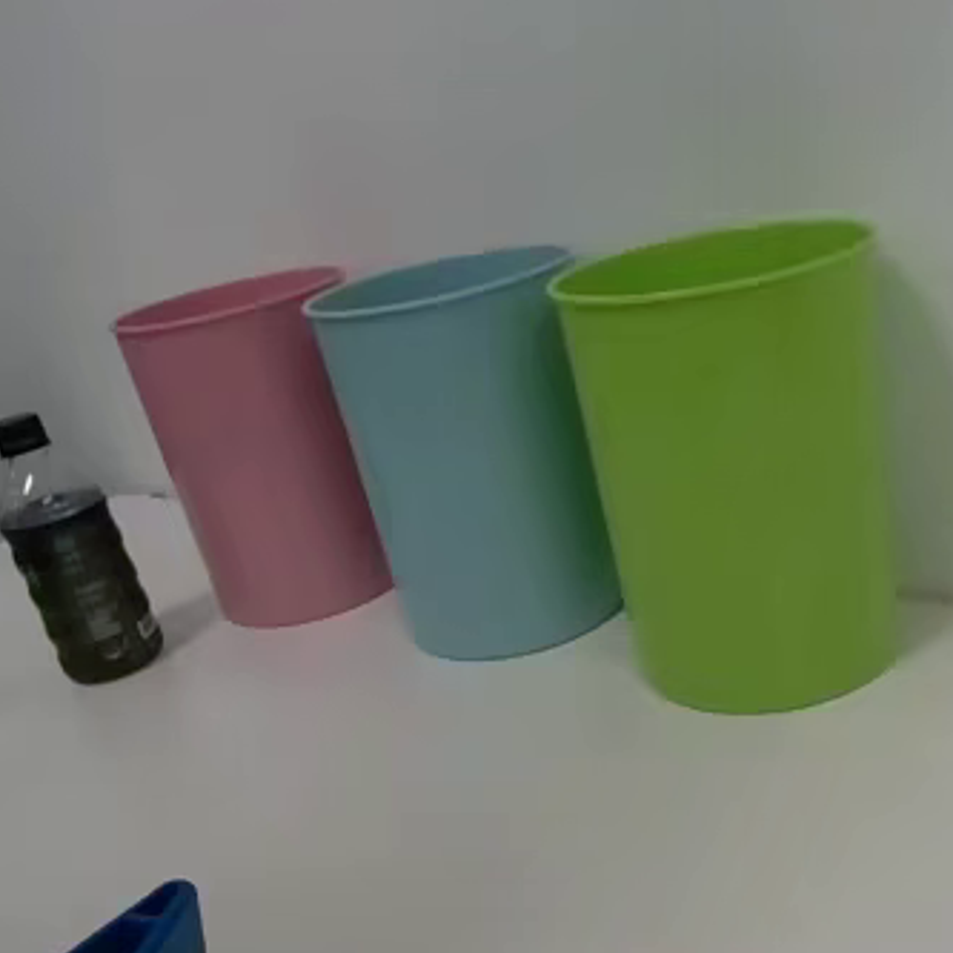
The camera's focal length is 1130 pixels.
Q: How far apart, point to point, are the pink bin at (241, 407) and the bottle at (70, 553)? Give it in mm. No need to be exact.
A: 156 mm
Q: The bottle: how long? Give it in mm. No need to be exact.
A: 186 mm
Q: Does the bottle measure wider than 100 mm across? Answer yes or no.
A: no
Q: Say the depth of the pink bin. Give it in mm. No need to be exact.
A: 701 mm
